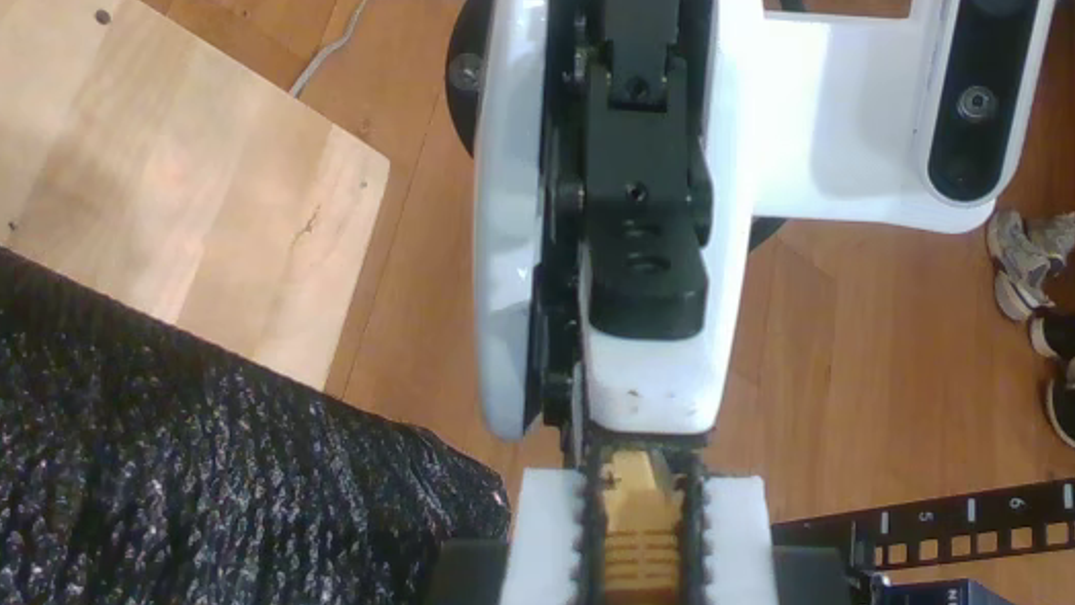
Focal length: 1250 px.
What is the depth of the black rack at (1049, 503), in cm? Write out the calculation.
Physical size ≈ 2.8 cm
Edge pixels: (1032, 484), (1041, 553)
Size in pixels = sqrt((1041 - 1032)^2 + (553 - 484)^2) = 70 px
Depth = focal length * physical size / size in pixels = 1250 * 2.8 / 70 = 50.0 cm
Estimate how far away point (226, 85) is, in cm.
69.1
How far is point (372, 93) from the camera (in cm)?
176.7
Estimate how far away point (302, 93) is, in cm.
168.0
